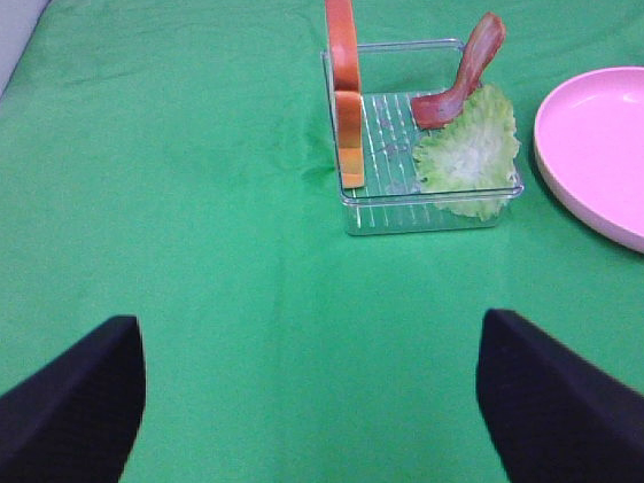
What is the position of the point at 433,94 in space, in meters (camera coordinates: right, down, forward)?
(0.108, -0.143, 0.547)

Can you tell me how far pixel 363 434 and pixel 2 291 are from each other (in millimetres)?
274

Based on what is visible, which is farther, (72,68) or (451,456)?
(72,68)

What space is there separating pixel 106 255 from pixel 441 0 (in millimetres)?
474

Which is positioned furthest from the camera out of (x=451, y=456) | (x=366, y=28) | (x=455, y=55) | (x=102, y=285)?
(x=366, y=28)

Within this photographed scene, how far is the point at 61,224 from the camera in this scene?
44.9cm

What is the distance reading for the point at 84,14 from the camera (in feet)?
2.061

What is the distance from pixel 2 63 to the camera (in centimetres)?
54.8

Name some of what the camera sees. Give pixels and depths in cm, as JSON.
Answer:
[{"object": "lettuce", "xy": [466, 150], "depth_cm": 48.3}]

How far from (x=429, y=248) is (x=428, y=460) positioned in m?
0.154

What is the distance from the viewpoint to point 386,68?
0.528 metres

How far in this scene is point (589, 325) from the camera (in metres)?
0.401

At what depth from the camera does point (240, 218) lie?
0.454 meters

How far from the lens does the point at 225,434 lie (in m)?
0.354

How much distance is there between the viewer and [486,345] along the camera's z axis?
119 millimetres

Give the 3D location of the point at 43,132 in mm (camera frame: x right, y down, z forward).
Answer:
(-256, -100, 512)

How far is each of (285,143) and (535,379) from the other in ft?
1.403

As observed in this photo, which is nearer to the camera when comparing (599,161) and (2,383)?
(2,383)
